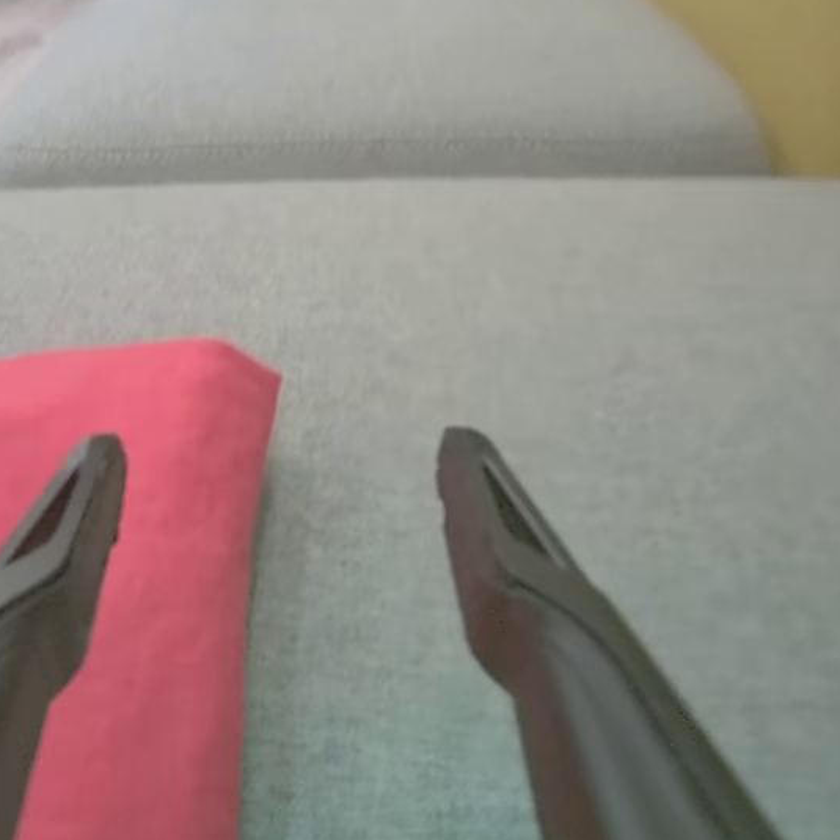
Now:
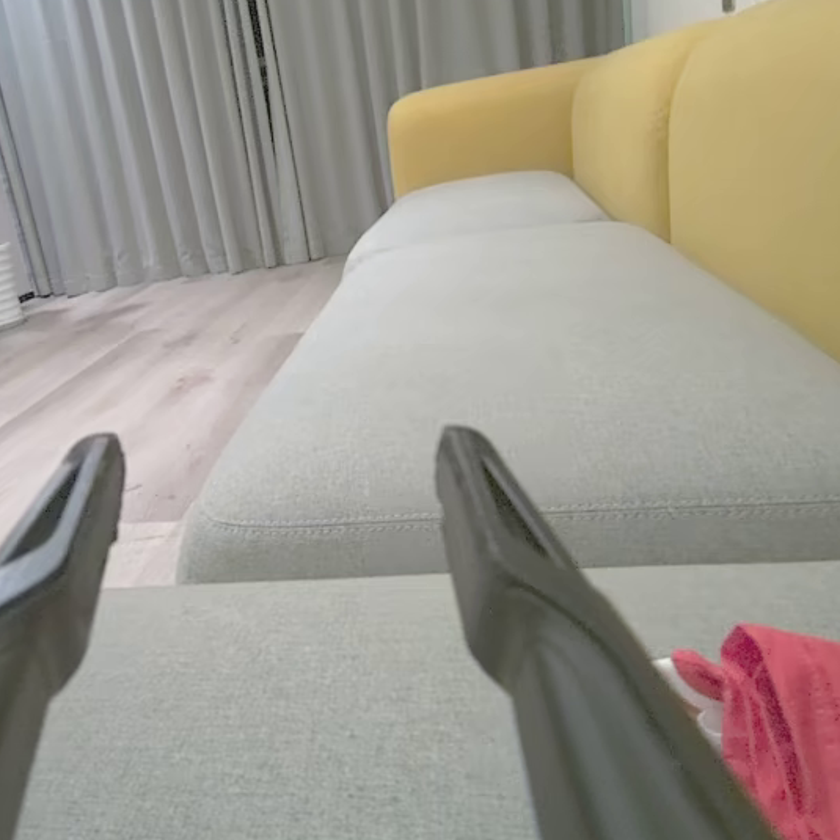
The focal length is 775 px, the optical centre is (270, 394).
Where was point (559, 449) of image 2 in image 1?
[382, 79]
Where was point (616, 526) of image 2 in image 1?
[425, 156]
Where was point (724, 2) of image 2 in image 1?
out of view
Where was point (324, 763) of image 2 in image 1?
[74, 315]
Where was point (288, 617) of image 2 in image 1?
[63, 206]
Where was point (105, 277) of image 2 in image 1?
out of view
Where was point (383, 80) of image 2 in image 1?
out of view
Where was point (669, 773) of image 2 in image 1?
on the gripper
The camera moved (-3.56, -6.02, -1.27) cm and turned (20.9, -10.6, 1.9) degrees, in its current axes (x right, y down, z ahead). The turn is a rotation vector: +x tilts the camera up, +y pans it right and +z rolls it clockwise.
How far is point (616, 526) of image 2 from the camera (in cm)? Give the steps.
Same point in image 1: (425, 156)
Lens distortion: small
Without the rotation = (425, 156) rotated by (-20.9, 10.6, -1.9) degrees = (569, 434)
Shift in y = 434 - 526 = -92 px
Pixels from centre = 434 - 394 = 40 px
Depth = (focal length * move down - pixels from centre * move ahead) / shift = (775 * (-6.02) - 40 * (-1.27)) / (-92) = (-4665.5 - (-50.8)) / (-92) = -4614.7 / (-92) = 50.2 cm
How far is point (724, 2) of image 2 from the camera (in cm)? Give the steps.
Same point in image 1: out of view, so can't triangulate
Estimated depth ~ 188.8 cm
